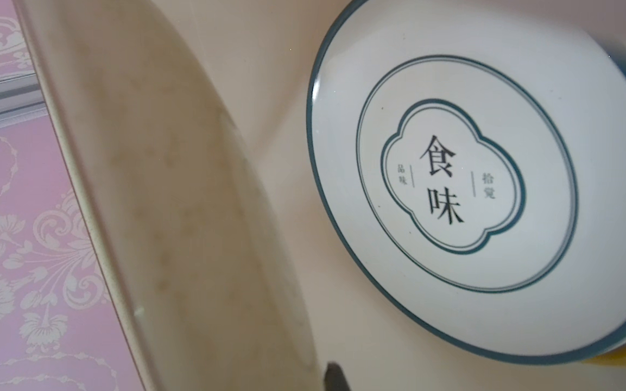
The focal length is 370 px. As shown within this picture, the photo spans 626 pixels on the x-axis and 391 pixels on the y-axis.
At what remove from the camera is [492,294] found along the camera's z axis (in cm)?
19.2

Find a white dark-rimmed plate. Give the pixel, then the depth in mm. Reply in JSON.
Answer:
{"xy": [476, 171], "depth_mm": 173}

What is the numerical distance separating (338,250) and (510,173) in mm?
131

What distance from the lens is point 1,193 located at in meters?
0.438

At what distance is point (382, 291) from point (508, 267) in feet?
0.280

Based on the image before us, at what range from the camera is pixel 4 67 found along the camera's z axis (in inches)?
16.23

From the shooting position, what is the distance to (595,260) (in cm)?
14.3

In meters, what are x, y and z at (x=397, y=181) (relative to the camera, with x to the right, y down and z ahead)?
(0.048, -0.008, 0.213)

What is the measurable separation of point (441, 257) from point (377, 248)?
4.5 centimetres

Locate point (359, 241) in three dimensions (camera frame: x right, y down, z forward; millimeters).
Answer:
(31, 29, 251)

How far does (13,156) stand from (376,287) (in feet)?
1.587

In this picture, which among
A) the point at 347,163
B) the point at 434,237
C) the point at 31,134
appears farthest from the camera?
the point at 31,134

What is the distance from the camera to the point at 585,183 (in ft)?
0.451

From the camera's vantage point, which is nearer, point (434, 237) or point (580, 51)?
point (580, 51)

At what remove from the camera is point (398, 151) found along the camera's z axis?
203 millimetres

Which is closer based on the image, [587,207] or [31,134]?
[587,207]

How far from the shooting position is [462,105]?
0.540 ft

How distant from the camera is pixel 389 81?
0.189 meters
